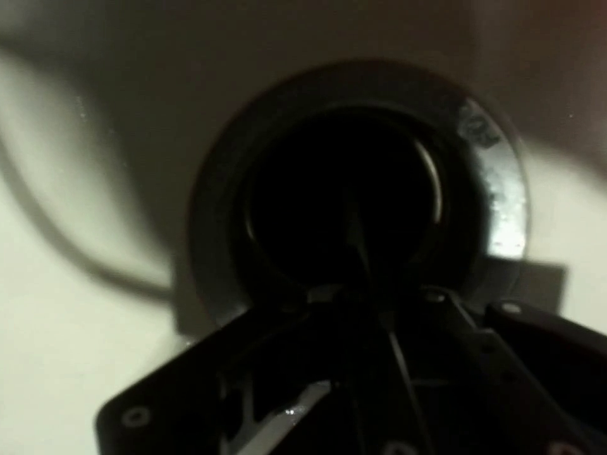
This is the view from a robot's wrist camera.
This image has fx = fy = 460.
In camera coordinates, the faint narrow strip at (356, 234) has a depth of 158 mm.
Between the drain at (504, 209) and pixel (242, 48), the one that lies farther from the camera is the drain at (504, 209).
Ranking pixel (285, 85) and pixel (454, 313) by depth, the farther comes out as pixel (285, 85).
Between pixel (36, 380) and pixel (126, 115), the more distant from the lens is pixel (36, 380).
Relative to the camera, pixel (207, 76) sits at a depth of 138 mm.
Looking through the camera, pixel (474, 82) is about 145 mm away.
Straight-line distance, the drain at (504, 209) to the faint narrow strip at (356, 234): 49 mm.
